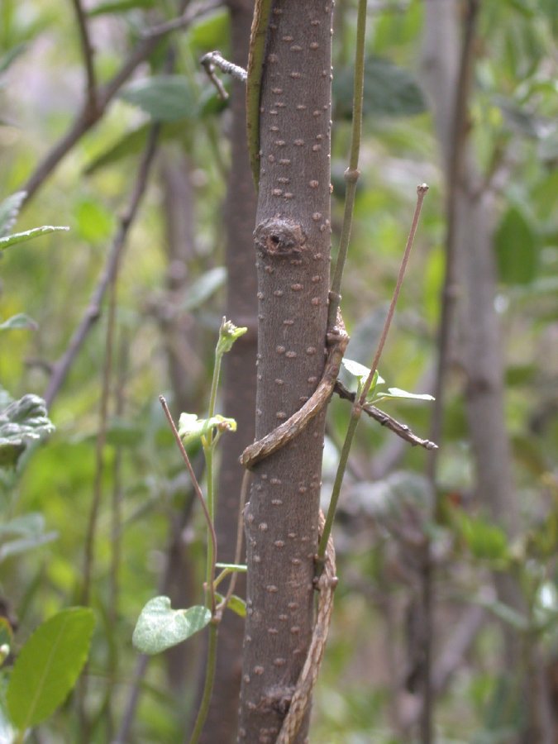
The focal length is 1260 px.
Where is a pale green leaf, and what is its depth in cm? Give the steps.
Position in the image: (50, 666)
Endpoints: (16, 724), (83, 607)
Size in pixels = sqrt((83 - 16)^2 + (724 - 607)^2) = 135 px
True size ≈ 5.0 cm
Depth = focal length * true size / size in pixels = 1260 * 5.0 / 135 = 46.7 cm
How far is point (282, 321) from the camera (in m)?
0.42
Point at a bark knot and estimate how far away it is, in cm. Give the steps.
Position in the image: (279, 237)
Endpoints: (254, 235), (305, 240)
Size in pixels = sqrt((305 - 254)^2 + (240 - 235)^2) = 51 px
True size ≈ 1.7 cm
Depth = focal length * true size / size in pixels = 1260 * 1.7 / 51 = 42.0 cm
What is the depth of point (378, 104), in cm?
70.3
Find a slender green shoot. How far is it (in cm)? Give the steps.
Position in the image: (370, 379)
Endpoints: (317, 560), (423, 183)
Size in pixels = sqrt((423 - 317)^2 + (560 - 183)^2) = 392 px
True size ≈ 13.1 cm
Depth = focal length * true size / size in pixels = 1260 * 13.1 / 392 = 42.1 cm
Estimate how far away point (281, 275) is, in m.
0.42
